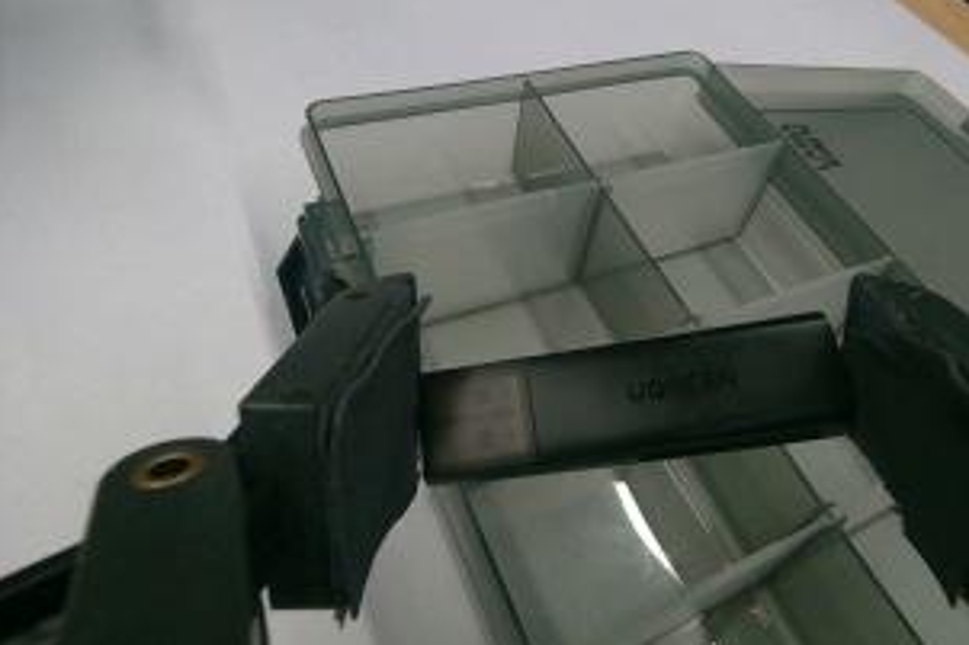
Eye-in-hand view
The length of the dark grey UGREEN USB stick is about 5.2 centimetres.
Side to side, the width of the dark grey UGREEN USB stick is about 1.4 centimetres.
